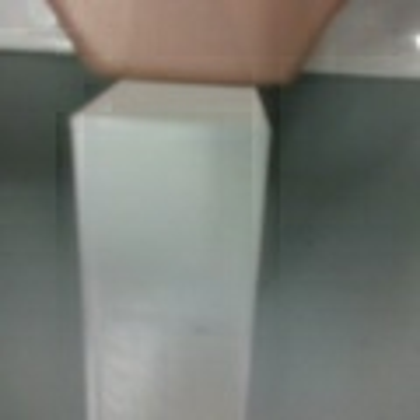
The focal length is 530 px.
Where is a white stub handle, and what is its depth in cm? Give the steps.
Location: (169, 264)
Edges: (82, 250), (257, 250)
Span in pixels = 257 − 82 = 175 px
Real span ≈ 1.8 cm
Depth = focal length × real span ÷ span in pixels = 530 × 1.8 ÷ 175 = 5.5 cm
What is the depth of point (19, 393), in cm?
16.0
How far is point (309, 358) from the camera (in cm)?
15.2
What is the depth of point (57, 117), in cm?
13.0
